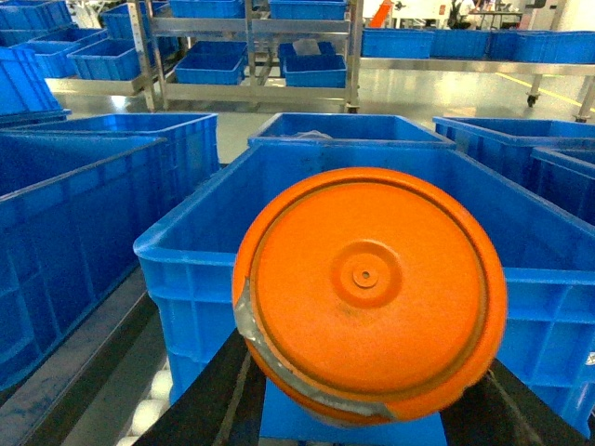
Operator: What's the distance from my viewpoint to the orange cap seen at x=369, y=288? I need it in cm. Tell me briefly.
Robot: Looks like 6.5 cm.
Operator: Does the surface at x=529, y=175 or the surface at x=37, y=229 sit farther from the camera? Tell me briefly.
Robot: The surface at x=529, y=175, I'd say.
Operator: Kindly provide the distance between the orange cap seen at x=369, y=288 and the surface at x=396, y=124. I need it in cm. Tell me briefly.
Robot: Looks like 99.4 cm.
